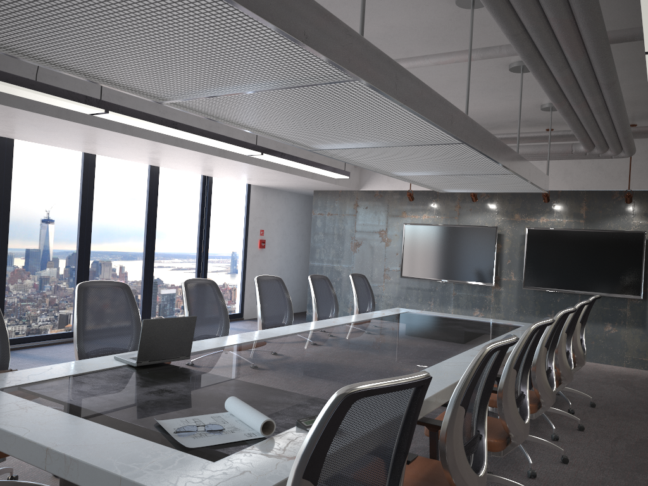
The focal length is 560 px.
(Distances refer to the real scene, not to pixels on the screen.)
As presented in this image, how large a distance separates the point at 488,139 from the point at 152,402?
3.23 m

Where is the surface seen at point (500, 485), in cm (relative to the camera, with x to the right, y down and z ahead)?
(116, 159, 369)

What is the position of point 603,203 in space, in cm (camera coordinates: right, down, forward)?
(411, -58, 825)

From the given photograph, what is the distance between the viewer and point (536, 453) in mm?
4323

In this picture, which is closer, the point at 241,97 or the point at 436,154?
the point at 241,97

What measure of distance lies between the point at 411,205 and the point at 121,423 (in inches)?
316

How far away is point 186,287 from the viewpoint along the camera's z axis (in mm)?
4532

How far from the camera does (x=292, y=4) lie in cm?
212

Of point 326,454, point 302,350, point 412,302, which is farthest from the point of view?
point 412,302

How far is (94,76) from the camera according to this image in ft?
9.55

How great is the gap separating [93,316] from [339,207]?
23.3 ft

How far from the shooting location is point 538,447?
4468mm

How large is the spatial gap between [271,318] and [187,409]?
3027 millimetres

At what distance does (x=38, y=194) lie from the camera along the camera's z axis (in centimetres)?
713

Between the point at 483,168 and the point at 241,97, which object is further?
the point at 483,168

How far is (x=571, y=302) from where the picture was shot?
8.43m

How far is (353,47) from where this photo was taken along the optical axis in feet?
8.29

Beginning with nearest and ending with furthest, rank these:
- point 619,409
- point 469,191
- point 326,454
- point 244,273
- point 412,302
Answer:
point 326,454
point 619,409
point 469,191
point 412,302
point 244,273

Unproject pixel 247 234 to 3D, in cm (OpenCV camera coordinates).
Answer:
(-144, -16, 1061)

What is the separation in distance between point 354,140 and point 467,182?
8.56 feet

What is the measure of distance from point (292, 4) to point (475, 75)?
164 inches

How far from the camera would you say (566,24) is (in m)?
3.10
